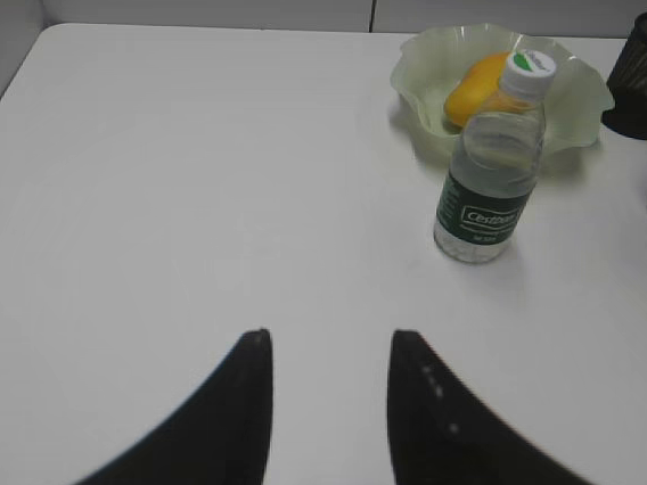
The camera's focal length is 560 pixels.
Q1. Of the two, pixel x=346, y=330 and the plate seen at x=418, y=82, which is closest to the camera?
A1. Pixel x=346, y=330

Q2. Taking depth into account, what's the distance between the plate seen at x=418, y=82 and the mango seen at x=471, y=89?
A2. 2.4 inches

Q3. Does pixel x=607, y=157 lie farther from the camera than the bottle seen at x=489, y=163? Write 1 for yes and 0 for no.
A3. 1

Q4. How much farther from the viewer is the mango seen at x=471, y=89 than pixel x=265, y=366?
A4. 17.3 inches

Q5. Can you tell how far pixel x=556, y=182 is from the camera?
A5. 20.8 inches

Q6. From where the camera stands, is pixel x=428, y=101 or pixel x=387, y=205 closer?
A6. Pixel x=387, y=205

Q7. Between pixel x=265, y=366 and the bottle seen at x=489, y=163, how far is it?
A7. 12.4 inches

